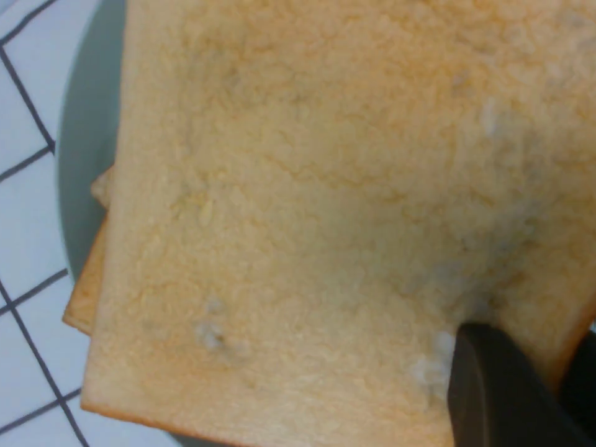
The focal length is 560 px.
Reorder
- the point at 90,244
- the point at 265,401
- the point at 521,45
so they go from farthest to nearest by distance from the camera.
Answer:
the point at 90,244, the point at 265,401, the point at 521,45

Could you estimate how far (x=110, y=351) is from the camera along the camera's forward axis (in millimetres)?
125

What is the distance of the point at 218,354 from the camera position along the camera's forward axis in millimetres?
122

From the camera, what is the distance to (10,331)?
213 mm

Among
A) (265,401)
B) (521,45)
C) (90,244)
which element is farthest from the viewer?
(90,244)

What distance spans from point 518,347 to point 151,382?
0.256 feet

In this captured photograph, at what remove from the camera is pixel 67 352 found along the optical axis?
8.17 inches

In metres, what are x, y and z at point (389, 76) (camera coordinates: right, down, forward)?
(0.017, -0.028, 0.105)

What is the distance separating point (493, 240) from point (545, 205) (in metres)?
0.011

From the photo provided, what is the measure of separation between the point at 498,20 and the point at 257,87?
4.5 cm

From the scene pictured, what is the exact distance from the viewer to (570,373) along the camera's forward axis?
4.00 inches

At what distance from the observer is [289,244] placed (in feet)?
0.377

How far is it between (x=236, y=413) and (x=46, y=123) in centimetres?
12.8

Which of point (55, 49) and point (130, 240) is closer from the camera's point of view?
point (130, 240)

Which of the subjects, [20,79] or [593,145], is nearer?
[593,145]

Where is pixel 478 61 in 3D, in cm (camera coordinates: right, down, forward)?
(3.2, -2.9, 10.1)

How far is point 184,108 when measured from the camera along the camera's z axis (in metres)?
0.112

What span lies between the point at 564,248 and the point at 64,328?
173 mm

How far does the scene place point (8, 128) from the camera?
0.655 ft

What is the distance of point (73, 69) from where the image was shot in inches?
6.70

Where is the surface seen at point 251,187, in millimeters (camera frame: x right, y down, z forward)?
(-9, -7, 114)

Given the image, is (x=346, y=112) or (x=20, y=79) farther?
(x=20, y=79)

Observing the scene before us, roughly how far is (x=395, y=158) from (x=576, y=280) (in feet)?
0.134
